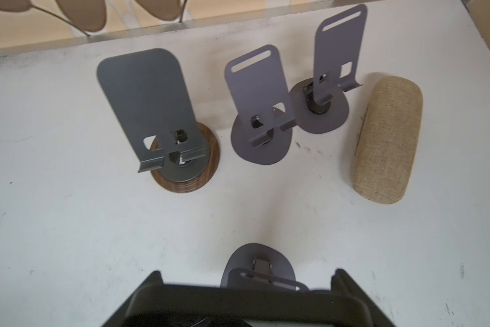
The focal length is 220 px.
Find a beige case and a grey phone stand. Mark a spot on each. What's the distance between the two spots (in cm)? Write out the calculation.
Beige case: at (385, 139), depth ≈ 25.8 cm
Grey phone stand: at (258, 266), depth ≈ 24.3 cm
Offset across the image ≈ 19.9 cm
Depth offset = 25.8 - 24.3 = 1.5 cm
Distance = √(offset across the image² + depth offset²) = √(19.9² + 1.5²) = 20.0 cm
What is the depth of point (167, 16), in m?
0.370
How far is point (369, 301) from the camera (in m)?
0.079
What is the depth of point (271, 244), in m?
0.264
